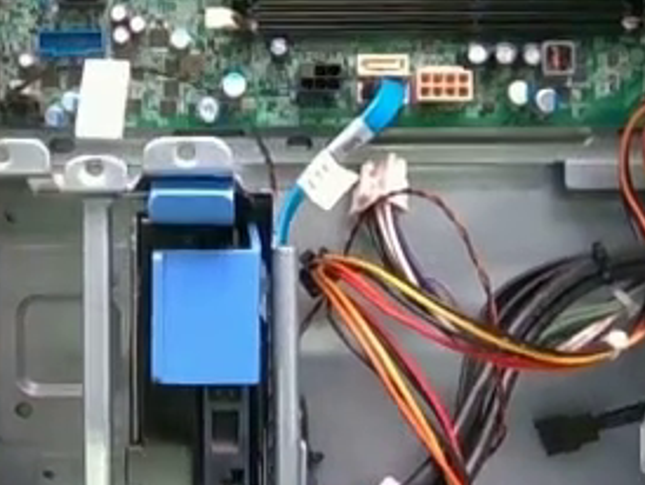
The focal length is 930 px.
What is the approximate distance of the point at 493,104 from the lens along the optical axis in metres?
0.326

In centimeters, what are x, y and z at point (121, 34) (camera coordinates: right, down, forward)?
(-6.7, -6.9, 30.1)

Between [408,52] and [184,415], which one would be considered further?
[408,52]

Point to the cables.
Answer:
(526, 351)

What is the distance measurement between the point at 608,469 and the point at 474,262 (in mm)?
90

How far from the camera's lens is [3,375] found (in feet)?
1.069

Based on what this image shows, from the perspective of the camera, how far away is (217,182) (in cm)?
17.9

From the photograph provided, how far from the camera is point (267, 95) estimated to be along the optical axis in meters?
0.318

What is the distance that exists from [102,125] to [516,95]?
0.144m

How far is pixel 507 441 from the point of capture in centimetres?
35.2

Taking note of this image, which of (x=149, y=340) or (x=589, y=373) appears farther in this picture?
(x=589, y=373)

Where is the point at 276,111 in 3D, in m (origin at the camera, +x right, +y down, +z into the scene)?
(-0.016, -0.045, 0.319)

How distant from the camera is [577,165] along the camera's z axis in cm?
33.7

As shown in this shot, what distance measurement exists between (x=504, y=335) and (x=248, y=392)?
0.348 feet

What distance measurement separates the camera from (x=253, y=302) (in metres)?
0.182

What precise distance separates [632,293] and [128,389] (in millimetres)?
183

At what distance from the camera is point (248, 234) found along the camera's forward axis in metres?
0.186

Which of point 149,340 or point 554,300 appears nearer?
point 149,340
